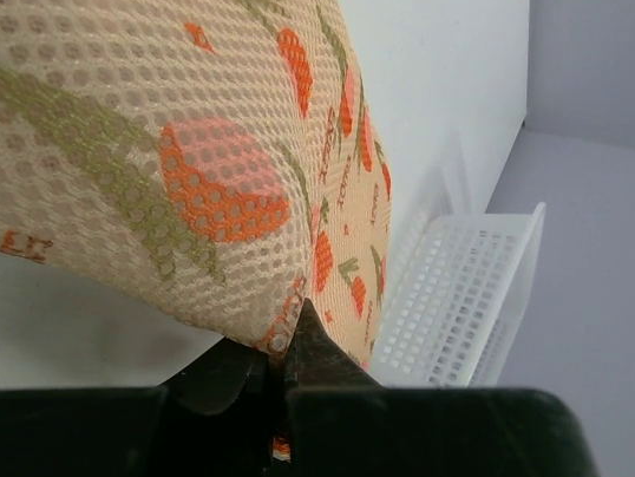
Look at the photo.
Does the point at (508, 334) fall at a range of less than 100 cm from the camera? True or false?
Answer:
True
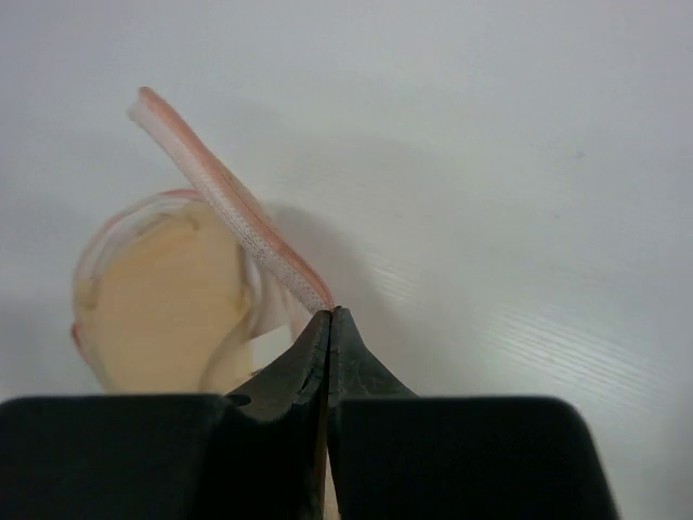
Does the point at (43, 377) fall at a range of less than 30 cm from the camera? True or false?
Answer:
False
